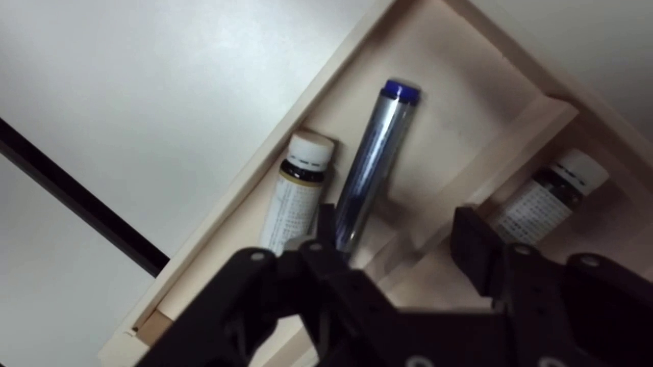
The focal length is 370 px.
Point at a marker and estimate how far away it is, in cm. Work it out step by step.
Location: (374, 158)
Edges: (352, 162), (387, 176)
Span in pixels = sqrt((387 - 352)^2 + (176 - 162)^2) = 38 px
Actual span ≈ 1.9 cm
Distance = focal length * actual span / span in pixels = 370 * 1.9 / 38 = 18.5 cm
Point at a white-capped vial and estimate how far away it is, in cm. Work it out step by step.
Location: (295, 203)
Edges: (274, 187), (319, 200)
Span in pixels = sqrt((319 - 274)^2 + (200 - 187)^2) = 47 px
Actual span ≈ 2.4 cm
Distance = focal length * actual span / span in pixels = 370 * 2.4 / 47 = 18.9 cm
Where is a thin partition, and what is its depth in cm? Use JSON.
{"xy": [530, 137], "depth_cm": 16.4}
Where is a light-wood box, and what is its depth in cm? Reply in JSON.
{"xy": [286, 132], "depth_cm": 17.8}
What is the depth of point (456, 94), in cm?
18.2
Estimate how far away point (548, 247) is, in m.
0.20
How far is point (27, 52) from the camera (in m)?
0.21
